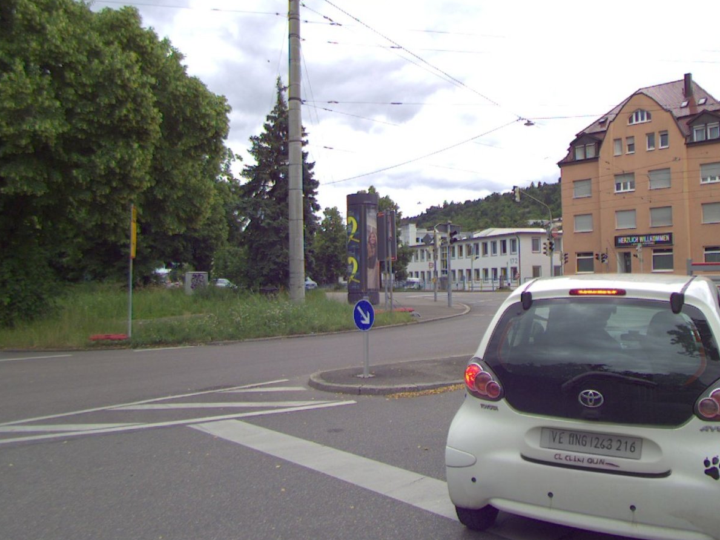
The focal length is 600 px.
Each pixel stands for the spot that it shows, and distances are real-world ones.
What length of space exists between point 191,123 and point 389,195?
61.5 metres

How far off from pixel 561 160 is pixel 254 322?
46.5 meters

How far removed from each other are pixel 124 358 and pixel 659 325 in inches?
403

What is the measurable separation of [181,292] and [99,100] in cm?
1606

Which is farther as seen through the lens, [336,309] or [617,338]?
[336,309]

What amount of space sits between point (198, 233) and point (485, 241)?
4698 cm

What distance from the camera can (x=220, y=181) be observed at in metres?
43.0

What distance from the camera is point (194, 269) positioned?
110 feet

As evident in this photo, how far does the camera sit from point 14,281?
1665cm

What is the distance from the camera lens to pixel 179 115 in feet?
61.6

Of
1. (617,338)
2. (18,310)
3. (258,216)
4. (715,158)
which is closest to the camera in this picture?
(617,338)

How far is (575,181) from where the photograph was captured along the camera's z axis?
55650 millimetres

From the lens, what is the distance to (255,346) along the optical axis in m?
12.7

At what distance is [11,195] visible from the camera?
17.1 meters

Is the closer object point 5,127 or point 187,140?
point 5,127

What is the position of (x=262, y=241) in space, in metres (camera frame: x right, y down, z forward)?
(-5.05, -1.45, 31.45)

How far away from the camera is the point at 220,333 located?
1603cm

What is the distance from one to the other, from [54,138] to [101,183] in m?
1.52

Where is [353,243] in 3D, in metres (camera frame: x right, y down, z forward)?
(-0.25, -1.13, 26.65)

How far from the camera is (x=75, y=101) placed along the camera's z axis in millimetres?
15365

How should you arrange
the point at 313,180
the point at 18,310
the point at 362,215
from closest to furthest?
the point at 18,310, the point at 362,215, the point at 313,180

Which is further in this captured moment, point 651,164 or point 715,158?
point 651,164

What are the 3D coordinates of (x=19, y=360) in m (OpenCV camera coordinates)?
(-6.34, 1.61, 11.49)
